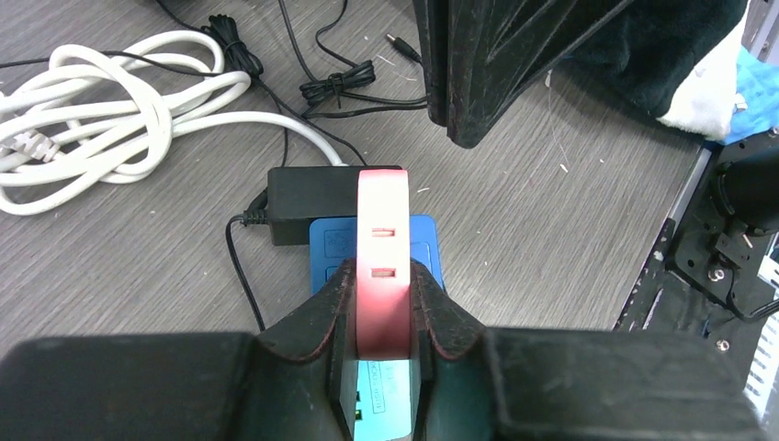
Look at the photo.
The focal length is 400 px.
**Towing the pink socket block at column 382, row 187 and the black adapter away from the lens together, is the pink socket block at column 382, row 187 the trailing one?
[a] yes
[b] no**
a

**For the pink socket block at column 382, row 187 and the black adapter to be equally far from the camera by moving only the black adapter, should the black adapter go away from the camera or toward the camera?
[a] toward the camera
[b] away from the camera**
a

